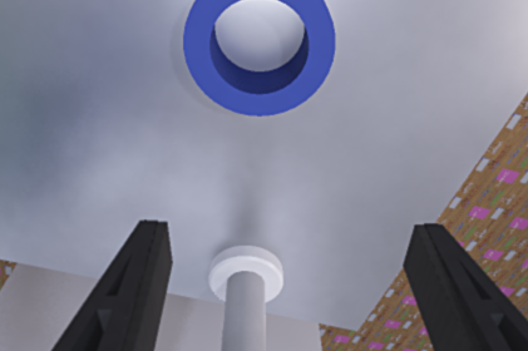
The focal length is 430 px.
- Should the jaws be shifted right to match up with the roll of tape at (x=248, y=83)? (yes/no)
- no
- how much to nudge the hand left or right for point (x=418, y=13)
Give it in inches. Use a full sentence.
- Centering the tool tip on point (x=418, y=13) calls for a sideways translation of 5.0 inches to the right.
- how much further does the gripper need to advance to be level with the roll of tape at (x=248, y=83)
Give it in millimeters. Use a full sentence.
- In the gripper's forward direction, the gap from the tips to the roll of tape at (x=248, y=83) measures 260 millimeters.
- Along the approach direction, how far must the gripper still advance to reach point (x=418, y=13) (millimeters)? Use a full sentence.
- Only counting the approach direction, point (x=418, y=13) is forward of the fingertip plane by 287 millimeters.
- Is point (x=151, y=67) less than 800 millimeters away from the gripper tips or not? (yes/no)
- yes
